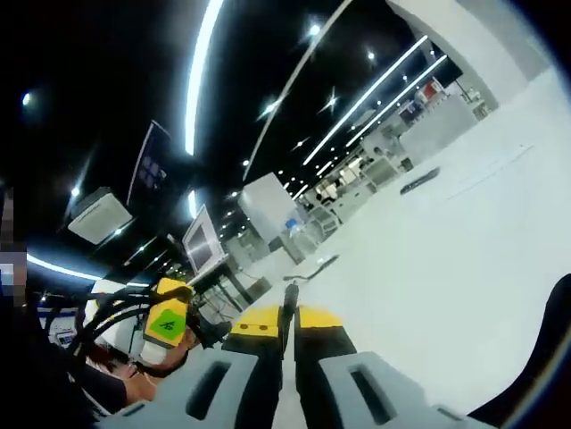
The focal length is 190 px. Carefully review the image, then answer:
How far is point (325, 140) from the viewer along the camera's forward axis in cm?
501.2

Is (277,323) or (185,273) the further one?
(185,273)

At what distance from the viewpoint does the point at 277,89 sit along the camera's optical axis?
2.664 meters

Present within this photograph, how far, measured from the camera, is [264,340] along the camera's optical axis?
6.4 centimetres

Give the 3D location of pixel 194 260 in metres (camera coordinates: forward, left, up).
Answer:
(0.856, 0.523, -0.235)

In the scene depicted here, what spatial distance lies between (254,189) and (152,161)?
445.4 cm

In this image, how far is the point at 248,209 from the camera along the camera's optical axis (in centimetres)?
521.0

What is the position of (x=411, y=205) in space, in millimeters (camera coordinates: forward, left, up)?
(375, -265, 23)

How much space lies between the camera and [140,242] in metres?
3.275

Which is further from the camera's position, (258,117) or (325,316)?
(258,117)

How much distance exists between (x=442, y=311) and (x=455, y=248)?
0.084m

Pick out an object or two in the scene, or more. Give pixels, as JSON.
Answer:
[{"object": "cable", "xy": [289, 313]}]

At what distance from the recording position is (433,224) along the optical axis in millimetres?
228

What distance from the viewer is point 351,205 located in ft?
9.090

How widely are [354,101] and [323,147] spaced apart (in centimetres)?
161.8

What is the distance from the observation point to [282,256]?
2143 millimetres

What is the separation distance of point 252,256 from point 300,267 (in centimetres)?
470.7

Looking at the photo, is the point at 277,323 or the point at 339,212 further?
the point at 339,212
